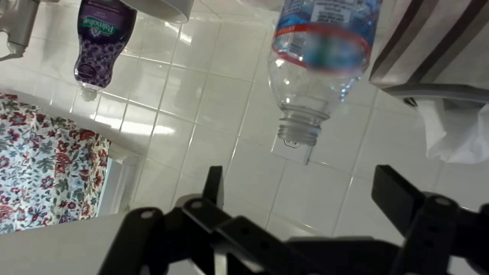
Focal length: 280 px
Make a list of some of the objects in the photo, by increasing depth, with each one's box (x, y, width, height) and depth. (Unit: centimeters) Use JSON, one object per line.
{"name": "striped cloth", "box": [370, 0, 119, 102], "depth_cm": 19.9}
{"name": "white paper tissue", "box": [415, 98, 74, 66], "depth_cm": 21.7}
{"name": "purple dish soap bottle", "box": [74, 0, 63, 101], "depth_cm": 53.0}
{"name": "floral curtain", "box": [0, 93, 110, 141], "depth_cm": 73.8}
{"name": "metal faucet", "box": [0, 0, 39, 61], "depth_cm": 85.2}

